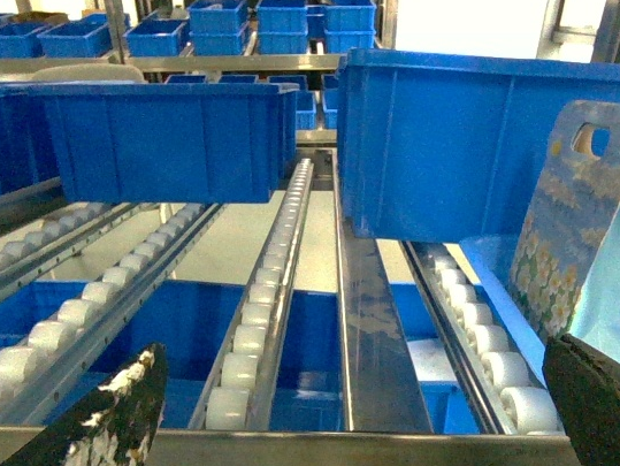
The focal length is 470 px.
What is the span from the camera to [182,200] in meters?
0.699

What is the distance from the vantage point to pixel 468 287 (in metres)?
0.396

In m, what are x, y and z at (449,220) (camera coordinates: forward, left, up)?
(0.444, -0.134, 0.012)

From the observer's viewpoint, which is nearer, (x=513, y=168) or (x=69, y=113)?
(x=513, y=168)

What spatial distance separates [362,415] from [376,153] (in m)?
0.259

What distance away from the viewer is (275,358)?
1.099 ft

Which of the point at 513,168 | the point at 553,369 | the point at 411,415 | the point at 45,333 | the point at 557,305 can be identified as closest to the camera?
the point at 553,369

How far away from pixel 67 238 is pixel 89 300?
262mm

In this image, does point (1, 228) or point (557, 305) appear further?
point (1, 228)

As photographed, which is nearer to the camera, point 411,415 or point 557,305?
point 411,415

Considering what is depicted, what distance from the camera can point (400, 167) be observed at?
427mm

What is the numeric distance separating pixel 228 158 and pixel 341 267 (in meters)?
0.346

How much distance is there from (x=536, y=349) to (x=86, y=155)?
25.32 inches

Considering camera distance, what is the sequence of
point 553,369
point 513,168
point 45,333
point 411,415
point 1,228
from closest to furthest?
point 553,369, point 411,415, point 45,333, point 513,168, point 1,228

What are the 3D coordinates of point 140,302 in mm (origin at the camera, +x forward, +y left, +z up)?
(465, 169, -69)

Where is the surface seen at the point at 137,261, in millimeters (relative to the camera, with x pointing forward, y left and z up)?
(479, 176, -30)

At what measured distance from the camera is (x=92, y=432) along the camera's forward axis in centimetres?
7.1

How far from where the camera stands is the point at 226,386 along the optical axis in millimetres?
290

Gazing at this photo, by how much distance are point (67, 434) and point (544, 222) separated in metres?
0.332

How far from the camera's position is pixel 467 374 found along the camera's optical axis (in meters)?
0.315

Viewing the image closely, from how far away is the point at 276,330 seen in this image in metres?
0.362

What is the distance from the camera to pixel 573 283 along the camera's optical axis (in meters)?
0.266

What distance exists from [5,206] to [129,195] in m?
0.159
